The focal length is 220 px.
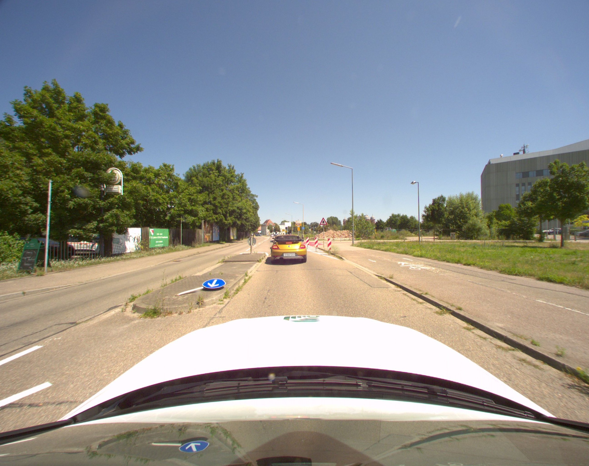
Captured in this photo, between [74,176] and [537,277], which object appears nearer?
[537,277]

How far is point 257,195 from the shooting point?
66.9m

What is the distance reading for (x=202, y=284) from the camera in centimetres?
616

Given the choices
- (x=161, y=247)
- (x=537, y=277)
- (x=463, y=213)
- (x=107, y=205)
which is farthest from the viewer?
(x=463, y=213)

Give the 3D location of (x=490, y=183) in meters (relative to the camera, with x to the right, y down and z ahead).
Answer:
(63.29, -15.67, 72.70)

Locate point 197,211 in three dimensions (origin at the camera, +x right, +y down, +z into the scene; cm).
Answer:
(-998, -196, 2181)

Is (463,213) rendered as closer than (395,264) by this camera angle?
No

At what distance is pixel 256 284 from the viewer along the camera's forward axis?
6593 millimetres

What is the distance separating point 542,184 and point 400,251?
14.8 metres

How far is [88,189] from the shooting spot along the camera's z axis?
1127 centimetres

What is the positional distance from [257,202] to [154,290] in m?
61.8

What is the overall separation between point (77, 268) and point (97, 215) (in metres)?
4.73

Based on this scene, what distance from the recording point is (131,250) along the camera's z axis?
50.2 feet

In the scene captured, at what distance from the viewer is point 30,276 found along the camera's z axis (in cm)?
788

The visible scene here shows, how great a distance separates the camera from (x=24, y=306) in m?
5.11

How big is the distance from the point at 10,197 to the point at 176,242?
11692 millimetres

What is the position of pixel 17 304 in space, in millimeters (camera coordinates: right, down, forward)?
(-6763, 1723, 5294)

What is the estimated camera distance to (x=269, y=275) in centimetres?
799

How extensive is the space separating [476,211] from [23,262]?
176 ft

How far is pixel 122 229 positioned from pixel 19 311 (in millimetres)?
9911

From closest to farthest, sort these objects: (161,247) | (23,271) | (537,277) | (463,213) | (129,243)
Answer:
1. (537,277)
2. (23,271)
3. (129,243)
4. (161,247)
5. (463,213)

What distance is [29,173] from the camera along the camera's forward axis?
10.6m
